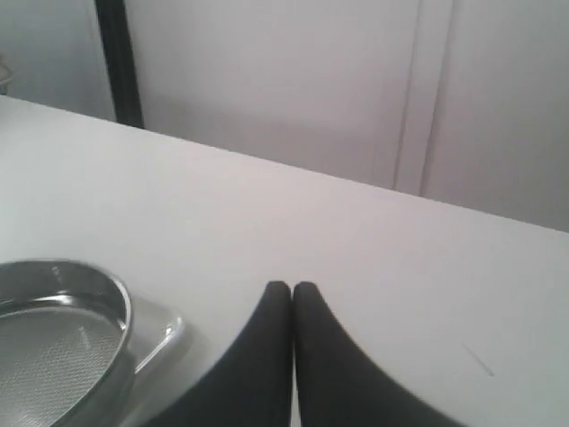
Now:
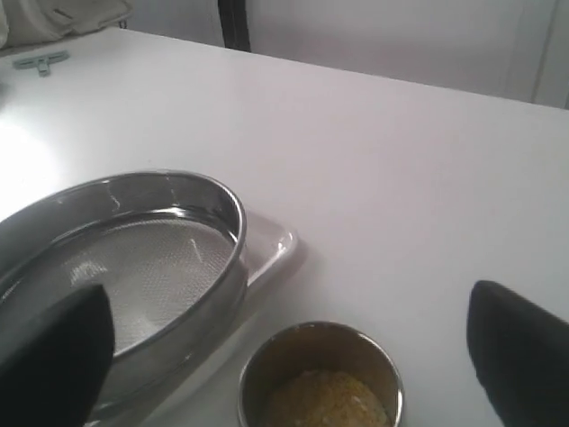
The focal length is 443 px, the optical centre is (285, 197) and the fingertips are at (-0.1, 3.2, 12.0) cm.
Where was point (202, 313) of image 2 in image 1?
[88, 408]
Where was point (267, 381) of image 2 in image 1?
out of view
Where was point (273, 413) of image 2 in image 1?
out of view
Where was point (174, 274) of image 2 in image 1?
[59, 366]
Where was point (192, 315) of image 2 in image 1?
[78, 412]
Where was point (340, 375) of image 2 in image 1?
out of view
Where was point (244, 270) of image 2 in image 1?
[132, 358]
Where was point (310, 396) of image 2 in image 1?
out of view
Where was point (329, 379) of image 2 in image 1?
out of view
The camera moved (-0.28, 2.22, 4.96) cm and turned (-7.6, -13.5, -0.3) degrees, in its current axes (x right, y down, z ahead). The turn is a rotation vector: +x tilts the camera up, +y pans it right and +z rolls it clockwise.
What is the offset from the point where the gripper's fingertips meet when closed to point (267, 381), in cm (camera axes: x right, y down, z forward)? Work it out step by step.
Match in image 1: out of view, so can't triangulate
Depth ≈ 22.1 cm
Right of the camera = (x - centre x) · depth / focal length = (267 - 285) · 22.1 / 443 = -0.9 cm
Down from the camera = (y - centre y) · depth / focal length = (381 - 197) · 22.1 / 443 = 9.2 cm
Offset = (right, down, depth) - fingertips = (-0.9, 9.2, 22.1) - (-0.1, 3.2, 12.0) = (-0.8, 6.0, 10.1) cm
If I closed now, would that point be between the fingertips? no
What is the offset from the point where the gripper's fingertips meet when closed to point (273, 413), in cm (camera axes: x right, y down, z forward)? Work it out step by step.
Match in image 1: out of view, so can't triangulate
Depth ≈ 21.6 cm
Right of the camera = (x - centre x) · depth / focal length = (273 - 285) · 21.6 / 443 = -0.6 cm
Down from the camera = (y - centre y) · depth / focal length = (413 - 197) · 21.6 / 443 = 10.5 cm
Offset = (right, down, depth) - fingertips = (-0.6, 10.5, 21.6) - (-0.1, 3.2, 12.0) = (-0.5, 7.3, 9.6) cm
If I closed now, would that point be between the fingertips? no
